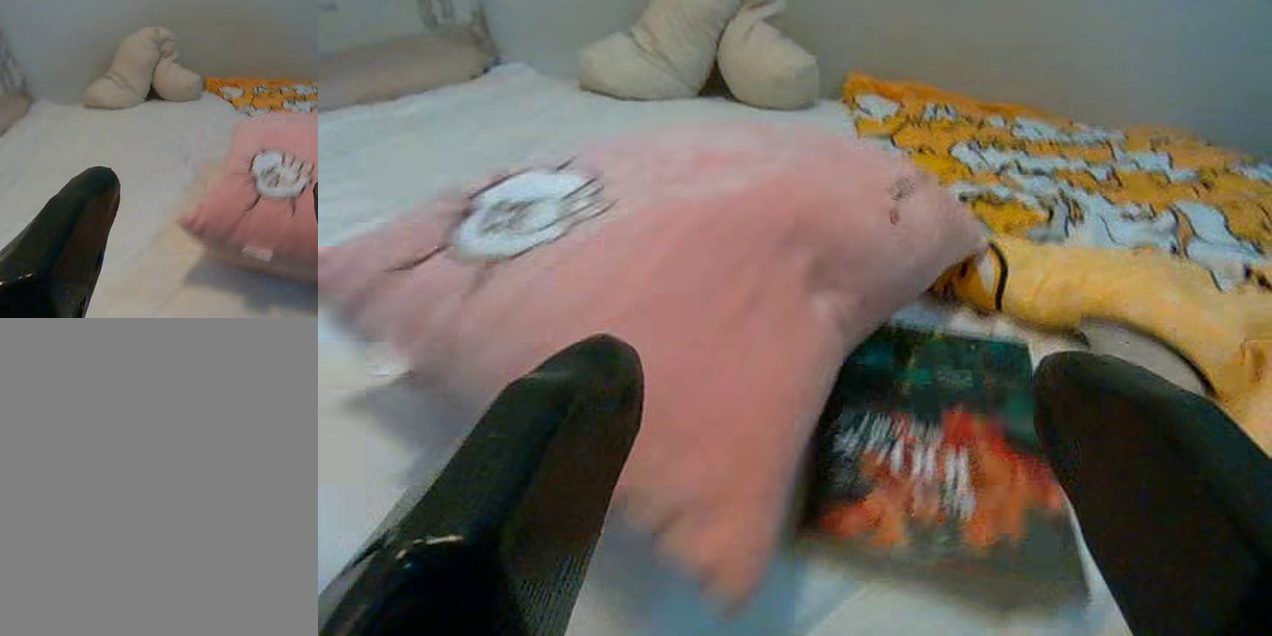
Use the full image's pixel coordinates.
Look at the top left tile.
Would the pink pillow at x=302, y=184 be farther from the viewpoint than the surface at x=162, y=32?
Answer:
no
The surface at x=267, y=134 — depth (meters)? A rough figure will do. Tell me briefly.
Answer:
The distance from the camera to the surface at x=267, y=134 is 0.40 m.
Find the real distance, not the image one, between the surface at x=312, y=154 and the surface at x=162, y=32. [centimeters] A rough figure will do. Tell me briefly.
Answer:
Going straight from the surface at x=312, y=154 to the surface at x=162, y=32 covers 97 cm.
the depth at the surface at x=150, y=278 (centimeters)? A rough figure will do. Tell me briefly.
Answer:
The range from the camera to the surface at x=150, y=278 is 36 cm.
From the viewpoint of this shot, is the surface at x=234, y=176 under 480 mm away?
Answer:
yes
